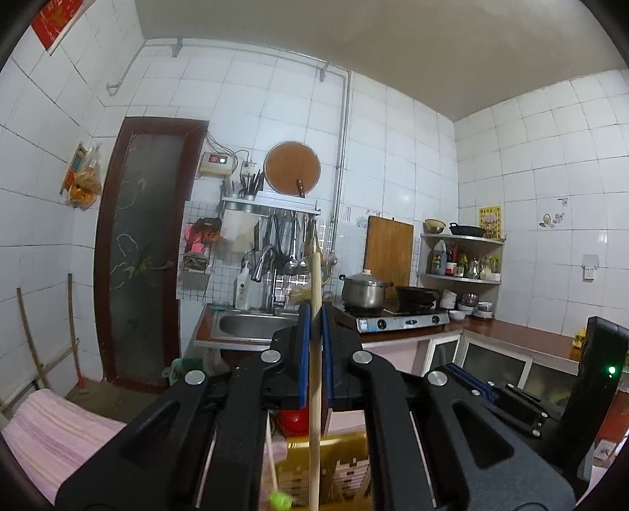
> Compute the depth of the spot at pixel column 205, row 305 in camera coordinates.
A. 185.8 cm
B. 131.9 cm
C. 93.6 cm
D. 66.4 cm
B. 131.9 cm
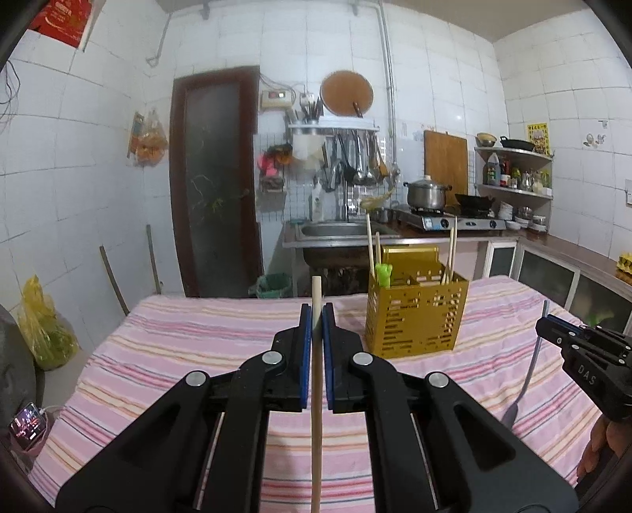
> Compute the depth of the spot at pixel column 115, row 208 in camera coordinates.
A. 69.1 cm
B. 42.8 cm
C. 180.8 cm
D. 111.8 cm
D. 111.8 cm
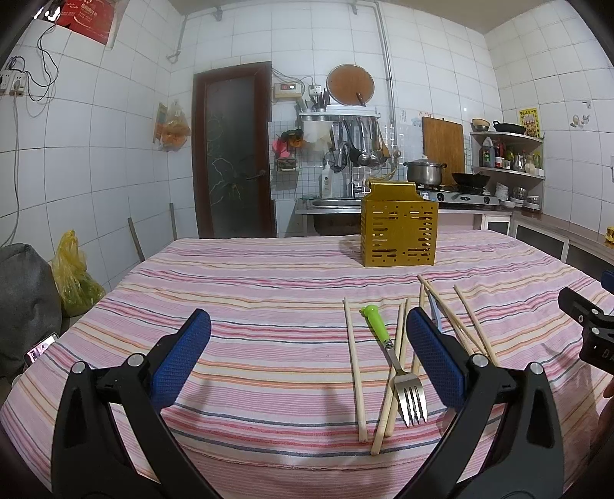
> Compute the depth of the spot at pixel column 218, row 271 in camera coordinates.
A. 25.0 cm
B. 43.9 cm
B. 43.9 cm
